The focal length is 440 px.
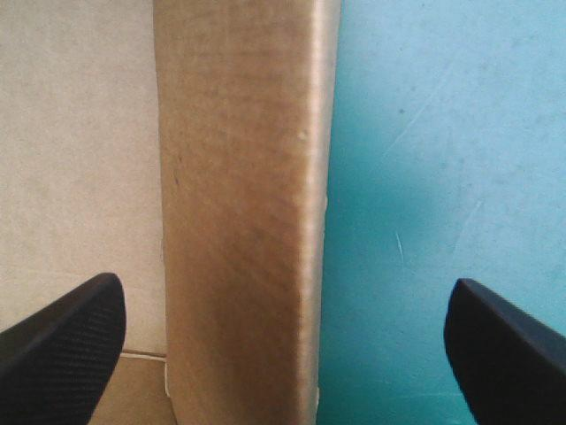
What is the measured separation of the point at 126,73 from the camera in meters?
0.184

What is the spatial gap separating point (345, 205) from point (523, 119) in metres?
0.075

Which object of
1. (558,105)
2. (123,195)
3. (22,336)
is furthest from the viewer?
(123,195)

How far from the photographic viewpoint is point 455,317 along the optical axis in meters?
0.116

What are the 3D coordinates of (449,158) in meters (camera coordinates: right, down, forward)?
(0.066, -0.013, 0.173)

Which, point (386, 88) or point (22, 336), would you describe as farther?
point (386, 88)

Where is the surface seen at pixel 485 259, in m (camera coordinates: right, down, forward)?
(0.083, 0.028, 0.180)

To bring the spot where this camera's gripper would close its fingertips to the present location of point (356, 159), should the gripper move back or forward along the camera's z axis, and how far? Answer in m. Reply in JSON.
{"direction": "forward", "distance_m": 0.056}

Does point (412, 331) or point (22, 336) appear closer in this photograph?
point (22, 336)

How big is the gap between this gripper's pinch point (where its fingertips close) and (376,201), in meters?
0.076

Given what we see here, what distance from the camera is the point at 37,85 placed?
0.191 metres

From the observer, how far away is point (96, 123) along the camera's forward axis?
19.1 centimetres

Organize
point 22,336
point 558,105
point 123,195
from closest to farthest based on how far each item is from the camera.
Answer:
point 22,336
point 558,105
point 123,195

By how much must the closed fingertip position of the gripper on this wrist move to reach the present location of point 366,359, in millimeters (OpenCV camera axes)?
(37, 43, 75)

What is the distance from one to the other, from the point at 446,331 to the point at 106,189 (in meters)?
0.150

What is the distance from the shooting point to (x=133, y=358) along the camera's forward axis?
0.213 meters

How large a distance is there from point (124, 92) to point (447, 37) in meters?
0.131

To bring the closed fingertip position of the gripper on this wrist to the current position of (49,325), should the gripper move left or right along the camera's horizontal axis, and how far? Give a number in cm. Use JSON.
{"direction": "left", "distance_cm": 4.8}

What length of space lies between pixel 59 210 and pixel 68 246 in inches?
0.69

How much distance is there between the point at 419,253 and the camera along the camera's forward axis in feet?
0.602

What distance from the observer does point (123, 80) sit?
185 mm

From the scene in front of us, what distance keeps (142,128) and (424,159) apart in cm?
11.8

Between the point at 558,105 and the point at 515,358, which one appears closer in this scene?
the point at 515,358

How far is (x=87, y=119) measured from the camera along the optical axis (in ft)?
0.628

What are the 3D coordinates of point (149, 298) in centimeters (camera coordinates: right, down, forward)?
(-6.2, 5.0, 20.6)

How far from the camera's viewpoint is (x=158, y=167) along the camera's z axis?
0.628 ft

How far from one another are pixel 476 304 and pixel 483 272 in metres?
0.084
